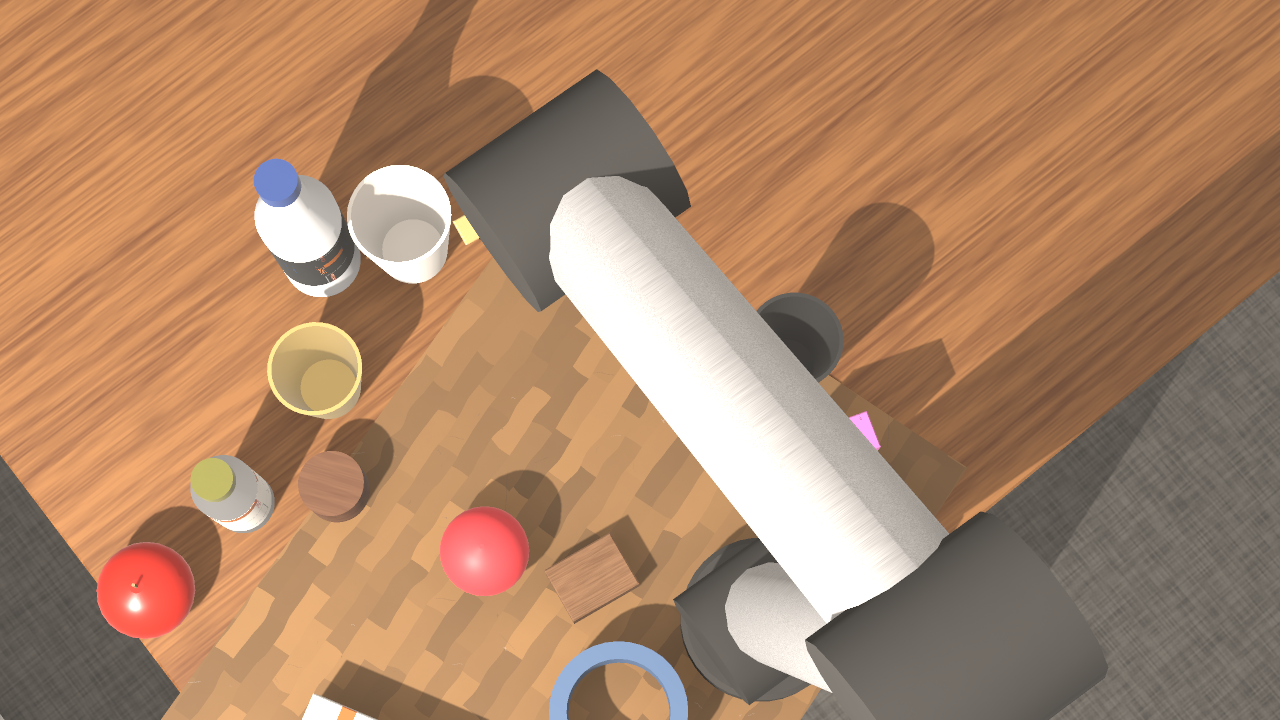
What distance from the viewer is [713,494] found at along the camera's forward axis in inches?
67.04

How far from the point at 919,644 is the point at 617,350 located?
252mm

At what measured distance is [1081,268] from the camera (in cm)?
173.9

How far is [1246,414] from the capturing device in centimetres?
245.7

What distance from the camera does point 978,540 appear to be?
98.2cm

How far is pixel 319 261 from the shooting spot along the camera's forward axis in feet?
5.35

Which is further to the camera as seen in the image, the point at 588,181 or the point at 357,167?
the point at 357,167

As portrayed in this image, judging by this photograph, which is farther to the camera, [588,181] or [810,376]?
[588,181]

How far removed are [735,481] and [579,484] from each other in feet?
2.14

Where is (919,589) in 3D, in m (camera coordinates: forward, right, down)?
(0.976, 0.123, 0.101)

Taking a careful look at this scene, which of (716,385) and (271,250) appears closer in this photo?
(716,385)

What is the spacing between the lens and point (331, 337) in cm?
166.7

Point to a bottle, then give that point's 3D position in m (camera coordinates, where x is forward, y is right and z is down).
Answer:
(304, 230), at (1.575, -0.238, -0.092)

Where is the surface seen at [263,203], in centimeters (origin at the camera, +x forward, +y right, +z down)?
(157.1, -26.6, -11.1)

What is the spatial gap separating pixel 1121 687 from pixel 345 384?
1.07 metres

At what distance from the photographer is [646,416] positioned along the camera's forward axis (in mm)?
1714

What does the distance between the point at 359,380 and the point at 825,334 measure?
347 mm

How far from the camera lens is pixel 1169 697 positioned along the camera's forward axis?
7.867ft
